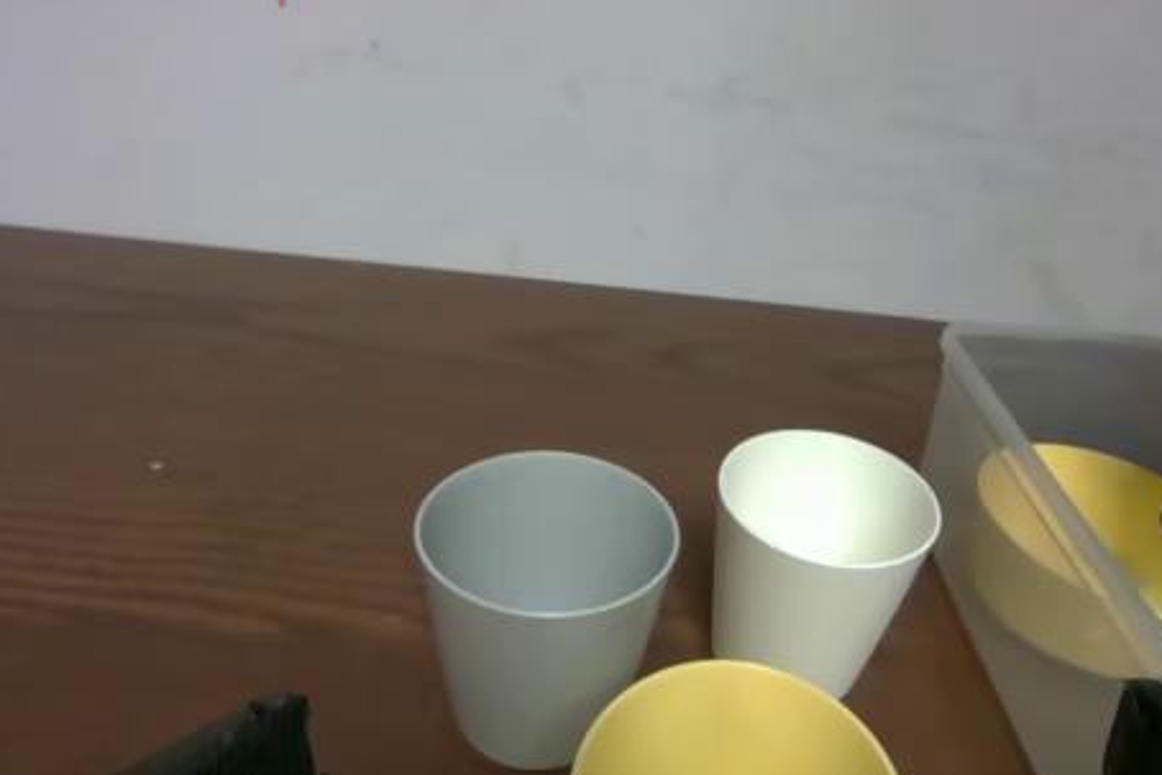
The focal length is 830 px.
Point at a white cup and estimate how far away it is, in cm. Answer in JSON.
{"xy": [827, 515], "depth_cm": 32.2}
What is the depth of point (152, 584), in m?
0.317
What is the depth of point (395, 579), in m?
0.337
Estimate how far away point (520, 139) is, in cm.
54.2
